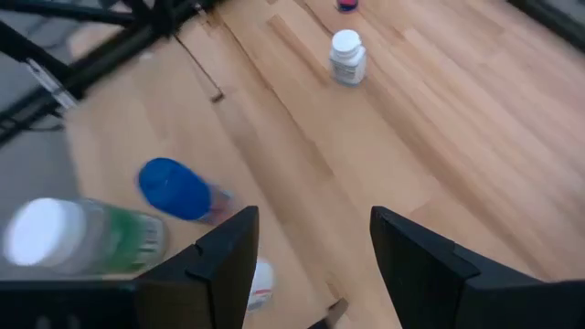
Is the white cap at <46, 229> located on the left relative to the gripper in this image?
Yes

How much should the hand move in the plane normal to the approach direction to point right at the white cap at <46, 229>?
188 mm to the left / 62 mm down

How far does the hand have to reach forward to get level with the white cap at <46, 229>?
87 mm

